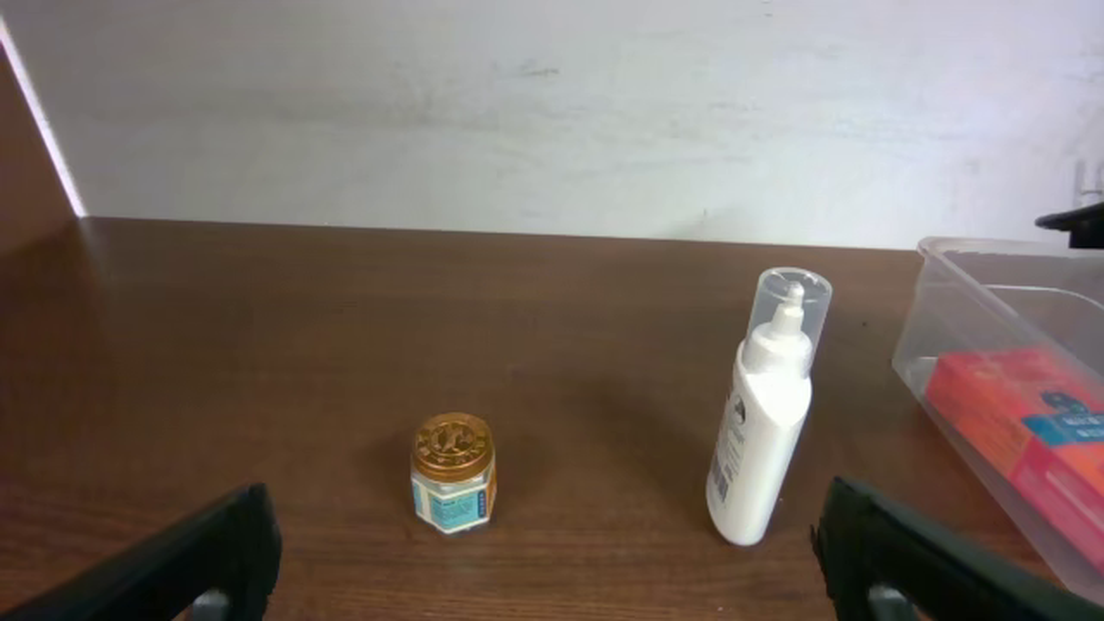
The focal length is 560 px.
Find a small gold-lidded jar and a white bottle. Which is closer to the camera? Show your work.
Small gold-lidded jar: at (452, 475), depth ≈ 26.4 cm
White bottle: at (763, 414), depth ≈ 23.8 cm
Depths: 23.8 < 26.4
Closer: white bottle
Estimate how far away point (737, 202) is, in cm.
61.5
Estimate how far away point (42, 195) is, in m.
0.611
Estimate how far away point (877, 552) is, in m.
0.082
